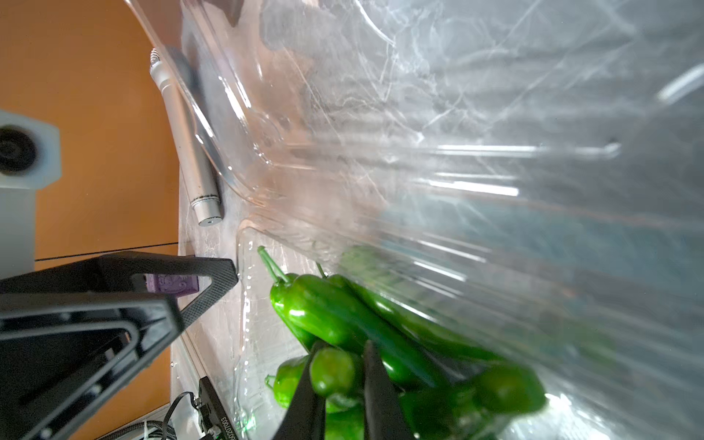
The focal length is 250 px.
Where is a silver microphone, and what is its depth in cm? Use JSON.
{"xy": [201, 188], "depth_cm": 28.7}
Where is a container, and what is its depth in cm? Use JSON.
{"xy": [475, 138], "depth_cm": 10.4}
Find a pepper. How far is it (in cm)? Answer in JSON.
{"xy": [321, 307], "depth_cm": 11.5}
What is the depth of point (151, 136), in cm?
41.0
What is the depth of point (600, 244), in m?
0.080
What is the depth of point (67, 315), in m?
0.087
